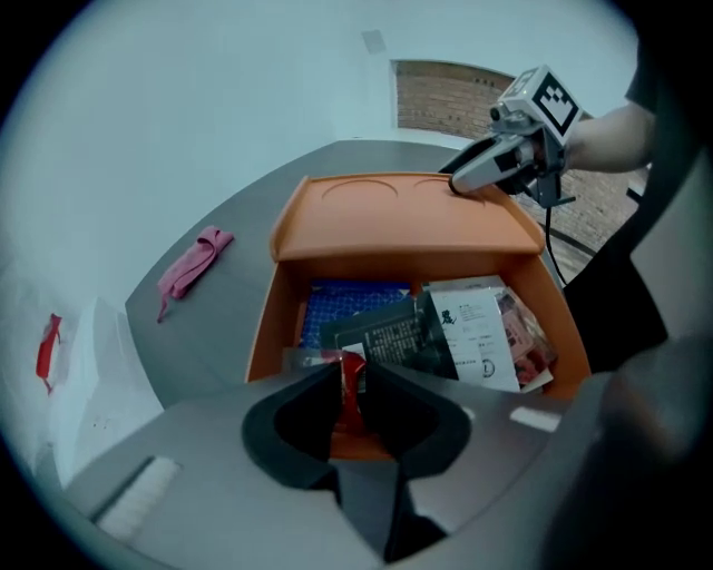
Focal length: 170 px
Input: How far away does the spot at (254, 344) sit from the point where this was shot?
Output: About 9.1 centimeters.
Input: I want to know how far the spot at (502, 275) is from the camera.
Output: 15.2 centimeters from the camera.
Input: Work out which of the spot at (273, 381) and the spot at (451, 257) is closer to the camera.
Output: The spot at (273, 381), by the look of it.
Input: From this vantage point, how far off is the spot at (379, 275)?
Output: 15.1 centimeters, roughly.
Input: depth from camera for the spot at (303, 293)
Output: 16.2 centimeters or so.
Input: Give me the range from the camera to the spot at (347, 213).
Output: I'd estimate 14.8 centimeters.
